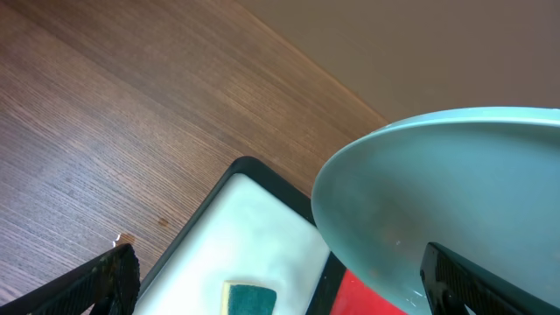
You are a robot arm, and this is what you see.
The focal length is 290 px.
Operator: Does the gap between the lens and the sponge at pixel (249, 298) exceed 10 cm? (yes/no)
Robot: yes
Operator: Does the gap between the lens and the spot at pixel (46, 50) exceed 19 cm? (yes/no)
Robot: yes
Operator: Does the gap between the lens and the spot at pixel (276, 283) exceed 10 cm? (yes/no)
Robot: yes
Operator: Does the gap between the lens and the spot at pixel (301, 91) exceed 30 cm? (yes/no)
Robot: yes
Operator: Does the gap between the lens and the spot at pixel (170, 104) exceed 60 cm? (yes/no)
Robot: no
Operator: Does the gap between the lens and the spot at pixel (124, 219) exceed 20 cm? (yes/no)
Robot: yes
